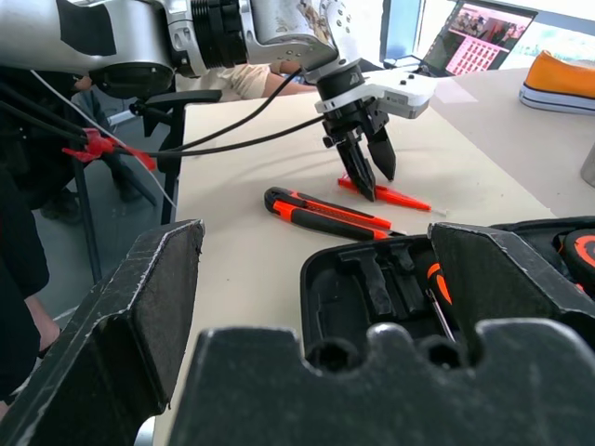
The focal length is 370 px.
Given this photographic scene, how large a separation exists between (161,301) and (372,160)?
0.38 metres

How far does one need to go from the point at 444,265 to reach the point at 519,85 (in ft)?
2.34

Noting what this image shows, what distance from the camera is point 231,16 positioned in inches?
11.62

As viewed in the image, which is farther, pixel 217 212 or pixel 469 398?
pixel 217 212

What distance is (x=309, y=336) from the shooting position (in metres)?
0.24

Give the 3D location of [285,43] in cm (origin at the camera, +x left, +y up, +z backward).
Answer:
(0.8, 14.8, -30.8)

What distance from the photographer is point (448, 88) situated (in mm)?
658

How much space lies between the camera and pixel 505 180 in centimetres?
42.3

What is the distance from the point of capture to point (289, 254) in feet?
1.13

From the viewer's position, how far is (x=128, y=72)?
0.30m

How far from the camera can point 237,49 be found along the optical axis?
1.020 ft

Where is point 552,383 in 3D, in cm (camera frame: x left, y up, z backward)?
(-3.2, -2.0, -4.5)

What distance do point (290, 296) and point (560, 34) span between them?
916mm

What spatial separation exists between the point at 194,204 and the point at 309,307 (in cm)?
20.4

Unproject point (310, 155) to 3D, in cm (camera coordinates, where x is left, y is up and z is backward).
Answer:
(-2.1, 8.3, -48.1)

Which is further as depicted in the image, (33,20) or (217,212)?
(217,212)

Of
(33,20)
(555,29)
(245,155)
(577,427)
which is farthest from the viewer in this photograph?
(555,29)

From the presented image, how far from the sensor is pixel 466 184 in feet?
1.37

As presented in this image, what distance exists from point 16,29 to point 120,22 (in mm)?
68

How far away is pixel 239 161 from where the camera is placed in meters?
0.48

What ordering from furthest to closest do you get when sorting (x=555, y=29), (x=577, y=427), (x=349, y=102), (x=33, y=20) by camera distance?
(x=555, y=29), (x=349, y=102), (x=33, y=20), (x=577, y=427)

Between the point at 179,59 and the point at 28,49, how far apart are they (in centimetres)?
10.7

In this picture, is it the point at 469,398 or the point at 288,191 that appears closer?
the point at 469,398
